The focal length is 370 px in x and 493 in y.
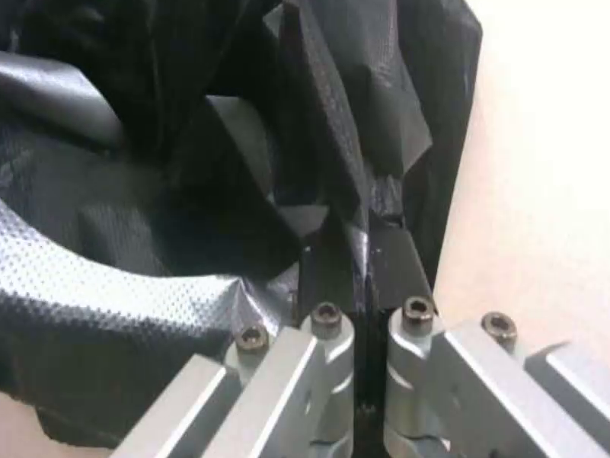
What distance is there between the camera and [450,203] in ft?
0.767

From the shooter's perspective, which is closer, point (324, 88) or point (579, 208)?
point (324, 88)

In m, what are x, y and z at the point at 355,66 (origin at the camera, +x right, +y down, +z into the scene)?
(0.018, -0.043, 0.130)

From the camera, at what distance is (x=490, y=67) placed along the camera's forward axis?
22.2cm

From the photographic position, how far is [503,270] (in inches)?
9.43

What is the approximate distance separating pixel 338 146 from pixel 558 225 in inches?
7.72

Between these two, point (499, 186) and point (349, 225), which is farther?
point (499, 186)

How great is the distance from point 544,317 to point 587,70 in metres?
0.122

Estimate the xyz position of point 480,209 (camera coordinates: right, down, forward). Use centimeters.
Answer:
(11.4, -0.9, 23.5)

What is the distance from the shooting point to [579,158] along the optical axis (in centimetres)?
22.8

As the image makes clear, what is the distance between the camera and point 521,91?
0.225 metres

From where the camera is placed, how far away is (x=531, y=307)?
241 millimetres

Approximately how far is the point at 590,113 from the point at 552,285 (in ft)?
0.284

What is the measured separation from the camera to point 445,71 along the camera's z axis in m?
0.211

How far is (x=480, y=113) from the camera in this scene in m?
0.222

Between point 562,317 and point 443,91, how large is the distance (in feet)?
0.468

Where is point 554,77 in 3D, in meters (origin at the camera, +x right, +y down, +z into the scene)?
(0.157, -0.072, 0.225)

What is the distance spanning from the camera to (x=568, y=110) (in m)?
0.226

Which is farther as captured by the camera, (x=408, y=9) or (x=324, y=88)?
(x=408, y=9)

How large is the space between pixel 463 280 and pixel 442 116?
8.2 centimetres

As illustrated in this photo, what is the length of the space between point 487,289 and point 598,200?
3.31 inches
